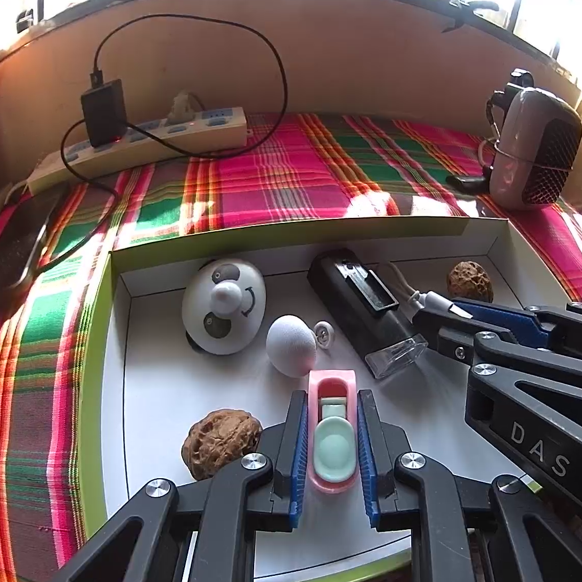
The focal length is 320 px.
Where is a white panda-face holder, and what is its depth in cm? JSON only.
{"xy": [224, 305], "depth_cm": 12.7}
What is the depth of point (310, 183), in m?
0.24
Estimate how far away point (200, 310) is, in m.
0.13
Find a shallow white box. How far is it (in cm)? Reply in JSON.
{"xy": [116, 382], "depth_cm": 11.3}
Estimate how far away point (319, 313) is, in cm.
15.8
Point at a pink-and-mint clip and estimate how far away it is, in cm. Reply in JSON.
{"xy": [332, 428], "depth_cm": 10.2}
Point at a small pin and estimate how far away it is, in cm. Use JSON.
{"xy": [291, 346], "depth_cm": 12.1}
